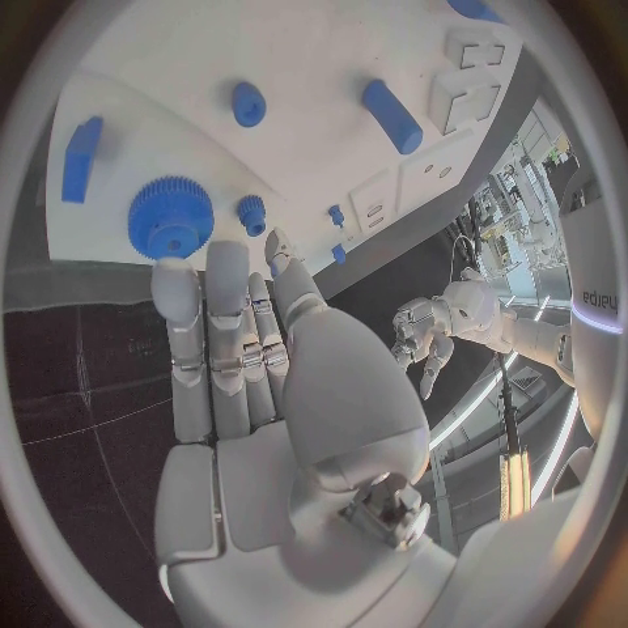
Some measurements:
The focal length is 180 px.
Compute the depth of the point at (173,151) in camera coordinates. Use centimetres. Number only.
6.2
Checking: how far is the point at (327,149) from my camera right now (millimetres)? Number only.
100
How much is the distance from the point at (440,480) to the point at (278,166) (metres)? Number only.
3.099
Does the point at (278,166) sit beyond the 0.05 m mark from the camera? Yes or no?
Yes
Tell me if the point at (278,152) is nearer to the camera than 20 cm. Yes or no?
Yes
